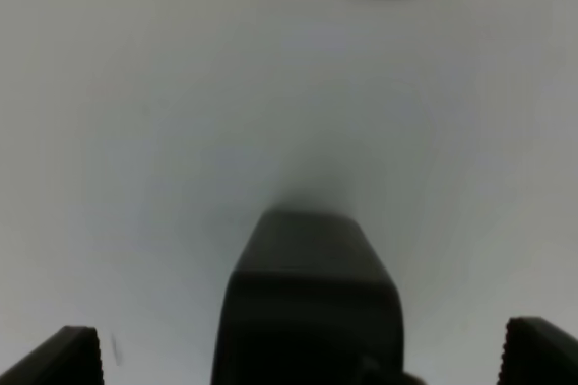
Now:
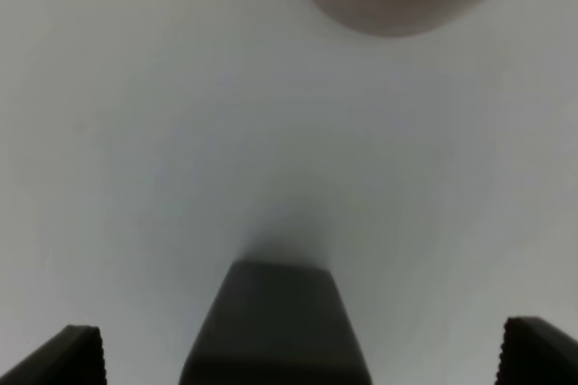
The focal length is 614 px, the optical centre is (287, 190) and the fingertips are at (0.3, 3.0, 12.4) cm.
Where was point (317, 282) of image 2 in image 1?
[344, 227]
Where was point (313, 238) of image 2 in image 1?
[339, 192]
